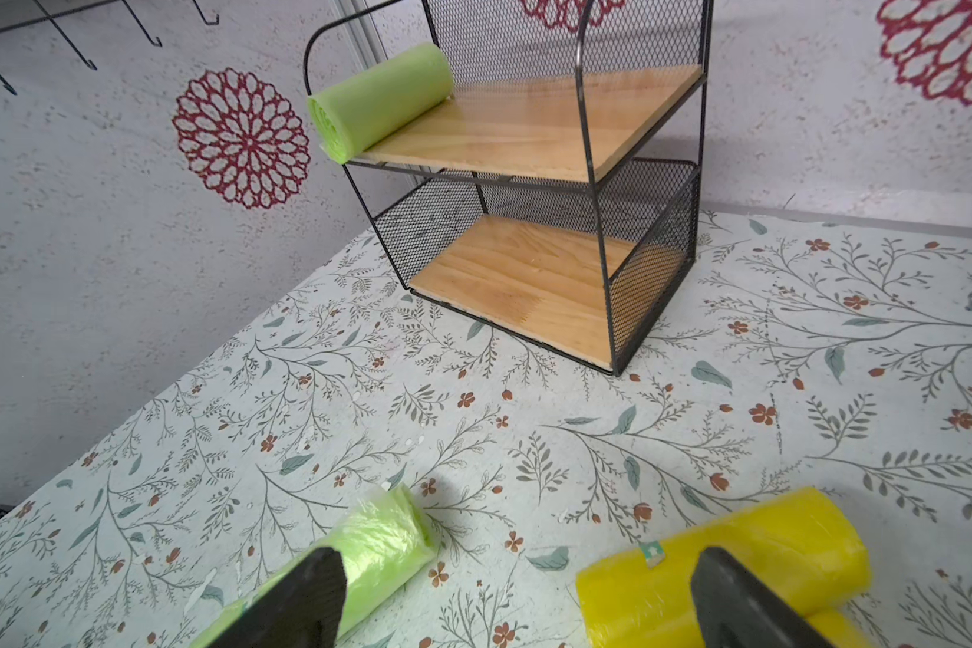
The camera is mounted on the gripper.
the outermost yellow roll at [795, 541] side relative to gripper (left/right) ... right
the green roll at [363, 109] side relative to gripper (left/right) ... left
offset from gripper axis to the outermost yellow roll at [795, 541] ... 13.3 centimetres right, 7.5 centimetres down
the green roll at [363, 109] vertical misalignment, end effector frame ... 10.7 centimetres up
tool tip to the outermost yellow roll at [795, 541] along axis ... 7.0 centimetres
